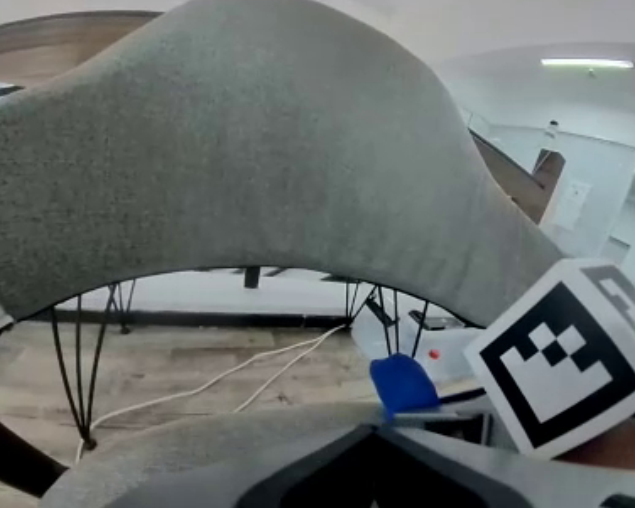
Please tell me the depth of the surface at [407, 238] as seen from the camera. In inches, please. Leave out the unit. 9.7
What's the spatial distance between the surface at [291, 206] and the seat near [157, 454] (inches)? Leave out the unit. 8.7
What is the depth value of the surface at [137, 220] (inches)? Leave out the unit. 6.8
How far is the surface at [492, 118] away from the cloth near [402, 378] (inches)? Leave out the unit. 188.2
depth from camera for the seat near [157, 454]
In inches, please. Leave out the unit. 5.3
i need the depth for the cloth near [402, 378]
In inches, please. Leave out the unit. 7.7
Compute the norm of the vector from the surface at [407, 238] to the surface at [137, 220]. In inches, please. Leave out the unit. 9.1
